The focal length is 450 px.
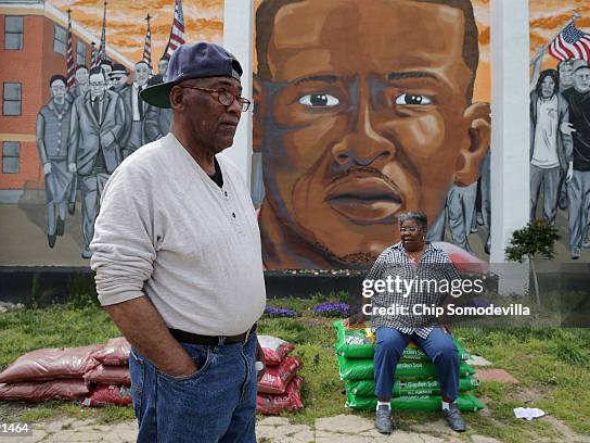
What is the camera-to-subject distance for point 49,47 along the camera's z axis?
8.30m

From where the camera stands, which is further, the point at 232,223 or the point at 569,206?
the point at 569,206

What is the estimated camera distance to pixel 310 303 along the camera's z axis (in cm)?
766

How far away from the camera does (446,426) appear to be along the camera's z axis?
3.57 metres

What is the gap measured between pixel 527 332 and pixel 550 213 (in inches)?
119

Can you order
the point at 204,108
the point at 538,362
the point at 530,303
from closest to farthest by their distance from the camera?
the point at 204,108
the point at 538,362
the point at 530,303

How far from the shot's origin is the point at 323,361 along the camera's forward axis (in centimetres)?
498

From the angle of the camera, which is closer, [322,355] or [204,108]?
[204,108]

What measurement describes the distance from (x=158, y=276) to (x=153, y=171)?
0.34m

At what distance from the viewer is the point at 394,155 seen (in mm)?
8374

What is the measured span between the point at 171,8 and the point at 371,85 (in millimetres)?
3958

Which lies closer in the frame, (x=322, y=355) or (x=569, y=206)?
(x=322, y=355)

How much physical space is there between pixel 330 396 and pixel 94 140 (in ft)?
21.7

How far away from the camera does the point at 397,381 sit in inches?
150

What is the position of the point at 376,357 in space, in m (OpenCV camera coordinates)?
(0.66, 1.09, 3.65)

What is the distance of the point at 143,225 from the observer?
140 centimetres

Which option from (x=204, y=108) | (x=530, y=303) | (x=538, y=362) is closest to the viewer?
(x=204, y=108)

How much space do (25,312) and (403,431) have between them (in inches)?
258

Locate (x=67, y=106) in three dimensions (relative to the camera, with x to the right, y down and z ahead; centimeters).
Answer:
(-419, -211, 830)

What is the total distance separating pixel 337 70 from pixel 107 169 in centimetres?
464

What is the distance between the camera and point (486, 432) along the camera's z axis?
11.5 feet

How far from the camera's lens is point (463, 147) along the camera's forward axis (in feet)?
27.6

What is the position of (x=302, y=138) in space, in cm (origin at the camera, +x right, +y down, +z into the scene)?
(13, -155, 846)
